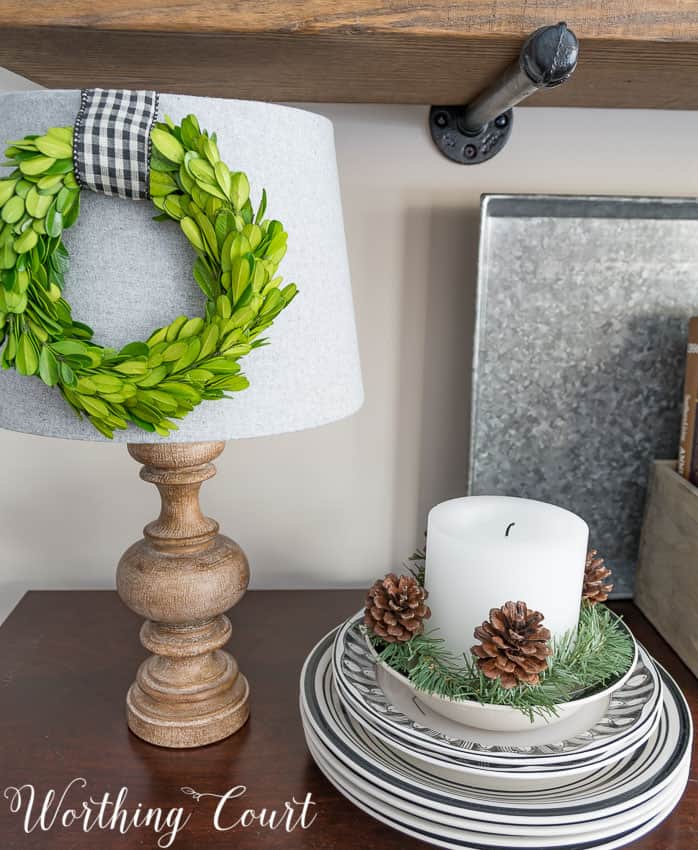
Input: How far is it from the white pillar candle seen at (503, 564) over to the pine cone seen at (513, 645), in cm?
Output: Roughly 5.8 centimeters in a straight line.
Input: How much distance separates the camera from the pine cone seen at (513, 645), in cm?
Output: It's 77.0 centimeters away.
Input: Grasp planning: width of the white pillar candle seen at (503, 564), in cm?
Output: 10.7 centimeters wide.
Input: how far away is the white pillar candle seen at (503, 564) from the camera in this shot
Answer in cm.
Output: The depth is 80.2 centimeters.
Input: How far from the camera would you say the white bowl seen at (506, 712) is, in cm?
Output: It's about 78.5 centimeters away.
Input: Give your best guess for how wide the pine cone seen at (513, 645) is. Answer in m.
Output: 0.050 meters
